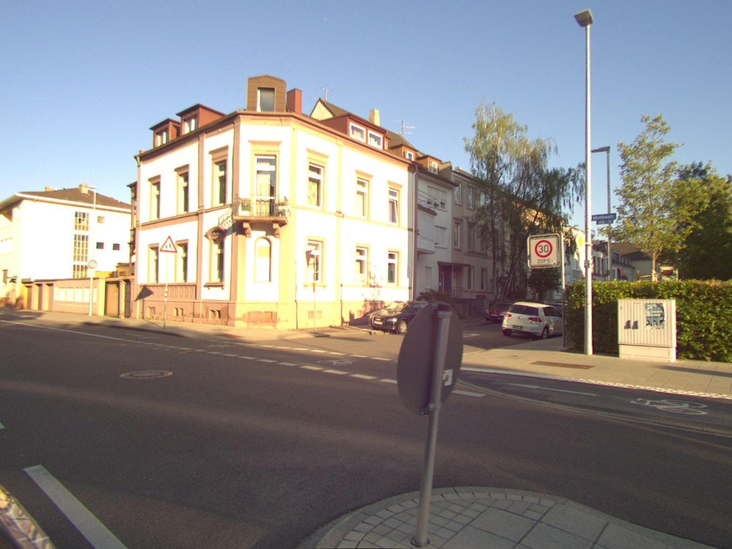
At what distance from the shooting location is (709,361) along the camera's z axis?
10584 mm

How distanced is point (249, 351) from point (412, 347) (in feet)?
16.7

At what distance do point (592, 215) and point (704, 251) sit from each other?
1074 cm

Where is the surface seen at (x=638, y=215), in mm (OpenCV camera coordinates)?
(7748, -1639, 13011)

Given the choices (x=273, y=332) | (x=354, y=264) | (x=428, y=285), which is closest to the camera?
(x=273, y=332)

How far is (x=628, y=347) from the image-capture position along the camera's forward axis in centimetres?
1100

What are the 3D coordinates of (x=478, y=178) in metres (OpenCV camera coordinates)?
(9.26, -7.70, 37.68)

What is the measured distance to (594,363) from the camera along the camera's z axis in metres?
10.5

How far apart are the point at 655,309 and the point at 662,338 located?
2.19 feet

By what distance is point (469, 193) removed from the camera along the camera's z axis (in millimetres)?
43971

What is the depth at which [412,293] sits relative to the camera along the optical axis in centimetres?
2770

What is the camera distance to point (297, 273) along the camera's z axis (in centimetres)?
2091

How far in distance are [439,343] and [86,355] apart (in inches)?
418

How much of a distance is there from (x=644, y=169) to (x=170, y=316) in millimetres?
21859

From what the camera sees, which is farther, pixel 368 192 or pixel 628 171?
pixel 368 192

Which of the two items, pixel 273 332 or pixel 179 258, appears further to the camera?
pixel 179 258

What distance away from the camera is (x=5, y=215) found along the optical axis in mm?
49618

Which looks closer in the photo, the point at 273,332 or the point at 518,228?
the point at 273,332

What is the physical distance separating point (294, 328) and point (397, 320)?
472cm

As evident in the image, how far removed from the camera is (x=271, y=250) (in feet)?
67.4

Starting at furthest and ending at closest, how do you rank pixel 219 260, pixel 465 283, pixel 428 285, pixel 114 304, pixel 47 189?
pixel 47 189 > pixel 465 283 > pixel 428 285 > pixel 114 304 > pixel 219 260

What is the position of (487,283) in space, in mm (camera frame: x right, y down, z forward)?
(11344, 839, 42910)

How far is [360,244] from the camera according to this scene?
24.3 meters
